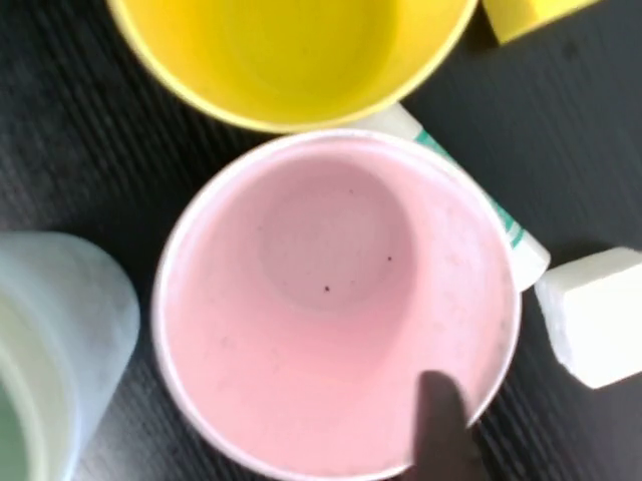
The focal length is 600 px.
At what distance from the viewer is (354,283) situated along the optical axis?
228 mm

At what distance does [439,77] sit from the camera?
229mm

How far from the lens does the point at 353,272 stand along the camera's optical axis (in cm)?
22.7

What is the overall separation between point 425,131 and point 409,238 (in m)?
0.04

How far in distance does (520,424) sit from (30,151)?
221 mm

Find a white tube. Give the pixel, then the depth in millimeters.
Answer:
(530, 263), 226 millimeters

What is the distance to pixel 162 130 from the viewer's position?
22.6 centimetres

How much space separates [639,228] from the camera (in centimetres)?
23.7

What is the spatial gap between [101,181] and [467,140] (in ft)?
0.46

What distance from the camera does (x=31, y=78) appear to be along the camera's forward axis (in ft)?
0.74

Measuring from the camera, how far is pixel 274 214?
0.22 meters

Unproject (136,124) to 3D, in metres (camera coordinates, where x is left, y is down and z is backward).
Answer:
(0.065, -0.046, -0.226)

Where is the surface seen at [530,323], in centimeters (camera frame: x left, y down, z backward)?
(-8.8, 3.1, -24.6)

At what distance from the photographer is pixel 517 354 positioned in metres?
0.25

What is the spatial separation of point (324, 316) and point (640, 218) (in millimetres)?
128
